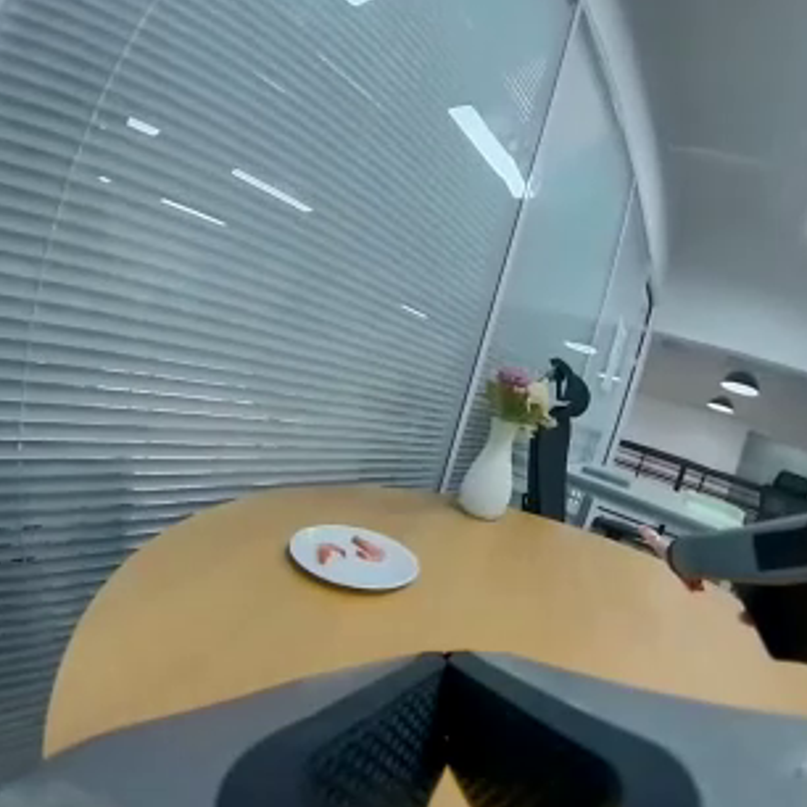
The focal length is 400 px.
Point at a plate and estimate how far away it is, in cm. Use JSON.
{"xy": [354, 555], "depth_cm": 49.3}
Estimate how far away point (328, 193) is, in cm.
55.1
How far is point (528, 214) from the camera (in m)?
1.02
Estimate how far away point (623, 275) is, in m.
2.04
